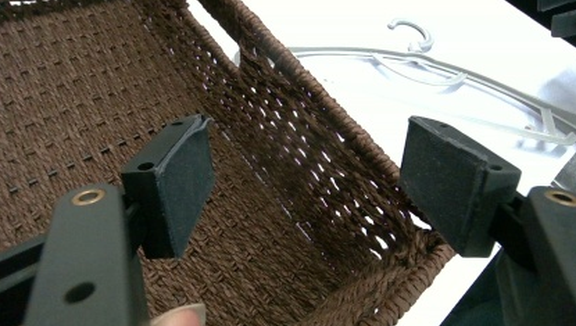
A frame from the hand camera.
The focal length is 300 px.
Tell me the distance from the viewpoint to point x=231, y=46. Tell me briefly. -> Measured from the camera, point x=231, y=46 is 315 millimeters away.
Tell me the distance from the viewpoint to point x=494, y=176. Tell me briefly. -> Measured from the camera, point x=494, y=176 is 74 millimeters away.
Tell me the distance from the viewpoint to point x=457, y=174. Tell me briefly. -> Measured from the camera, point x=457, y=174 is 84 millimeters away.
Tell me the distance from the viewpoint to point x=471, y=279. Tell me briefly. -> Measured from the camera, point x=471, y=279 is 242 millimeters away.
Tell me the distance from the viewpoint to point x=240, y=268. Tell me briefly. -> Measured from the camera, point x=240, y=268 is 209 millimeters away.
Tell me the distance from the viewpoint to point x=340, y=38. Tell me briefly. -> Measured from the camera, point x=340, y=38 is 361 millimeters away.
